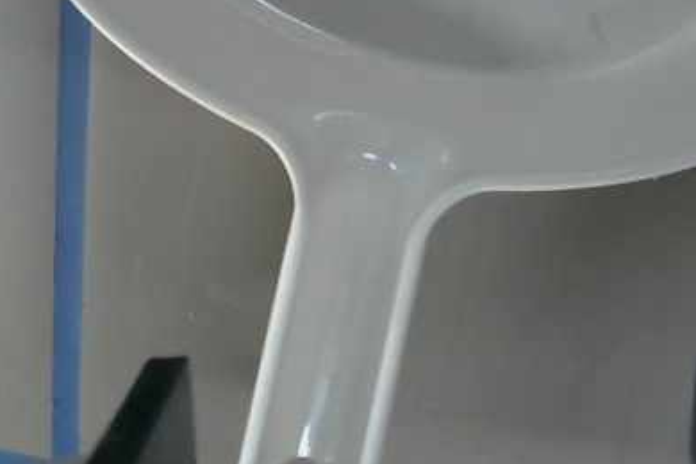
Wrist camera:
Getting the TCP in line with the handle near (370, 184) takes 16mm to the left and 26mm up.
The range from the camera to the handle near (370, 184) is 214mm.
